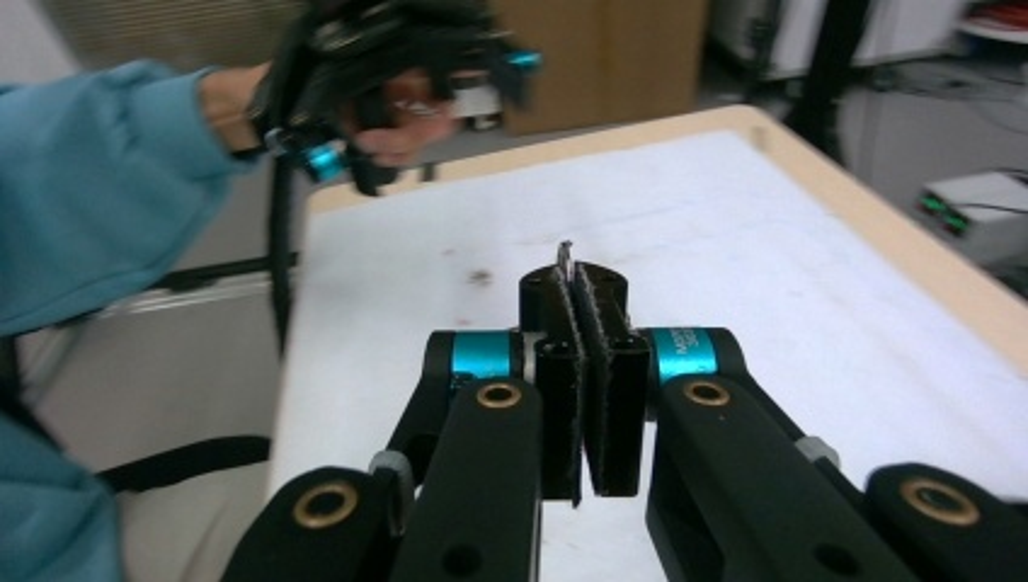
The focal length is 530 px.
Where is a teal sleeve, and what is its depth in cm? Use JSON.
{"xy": [120, 168], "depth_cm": 33.4}
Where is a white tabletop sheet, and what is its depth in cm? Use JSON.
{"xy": [680, 212], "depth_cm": 52.4}
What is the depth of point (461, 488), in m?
0.055
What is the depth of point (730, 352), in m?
0.085
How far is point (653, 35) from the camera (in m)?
1.877
